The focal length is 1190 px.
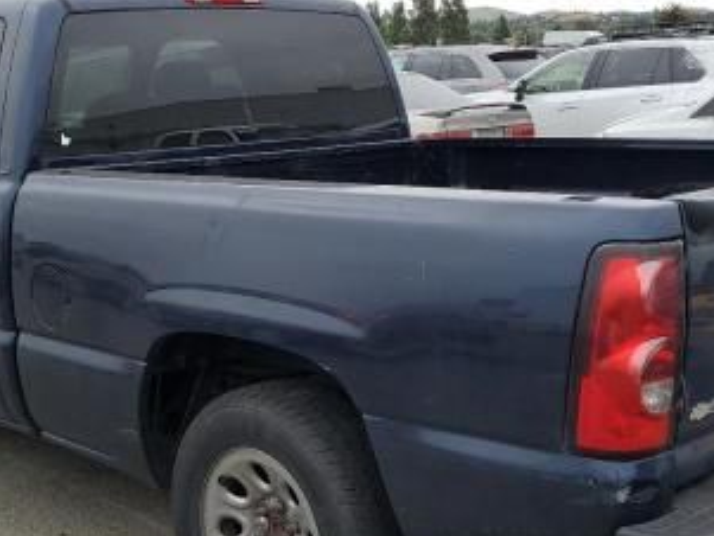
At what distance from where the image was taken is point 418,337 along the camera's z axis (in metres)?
2.66

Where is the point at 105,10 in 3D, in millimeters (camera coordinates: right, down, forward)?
(-845, -859, 4075)

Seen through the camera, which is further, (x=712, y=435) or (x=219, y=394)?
(x=219, y=394)

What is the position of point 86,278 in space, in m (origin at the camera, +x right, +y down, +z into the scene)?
(-0.79, 0.03, 3.48)

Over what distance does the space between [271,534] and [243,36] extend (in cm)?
199

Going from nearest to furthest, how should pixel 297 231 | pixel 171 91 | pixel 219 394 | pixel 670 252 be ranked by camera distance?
pixel 670 252 → pixel 297 231 → pixel 219 394 → pixel 171 91

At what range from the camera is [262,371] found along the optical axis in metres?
3.31

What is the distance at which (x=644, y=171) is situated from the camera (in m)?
4.38

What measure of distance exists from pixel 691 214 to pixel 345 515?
3.58ft

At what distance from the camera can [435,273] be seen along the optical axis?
2620mm

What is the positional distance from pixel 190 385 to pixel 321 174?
1.17 metres

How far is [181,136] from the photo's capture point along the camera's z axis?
13.7 ft

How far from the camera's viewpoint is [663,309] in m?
2.41

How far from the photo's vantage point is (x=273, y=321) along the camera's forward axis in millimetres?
2940

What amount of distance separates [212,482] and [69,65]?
152cm

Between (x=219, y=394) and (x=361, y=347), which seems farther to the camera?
(x=219, y=394)

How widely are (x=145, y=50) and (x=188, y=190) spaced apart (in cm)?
108

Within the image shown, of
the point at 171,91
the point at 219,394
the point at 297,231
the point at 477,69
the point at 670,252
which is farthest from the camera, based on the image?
the point at 477,69

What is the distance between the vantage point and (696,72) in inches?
538

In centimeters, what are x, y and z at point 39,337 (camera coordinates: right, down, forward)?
(-100, 22, 373)

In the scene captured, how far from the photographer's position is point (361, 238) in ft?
9.05

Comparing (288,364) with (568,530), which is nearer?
(568,530)

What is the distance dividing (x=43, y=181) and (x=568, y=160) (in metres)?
1.98
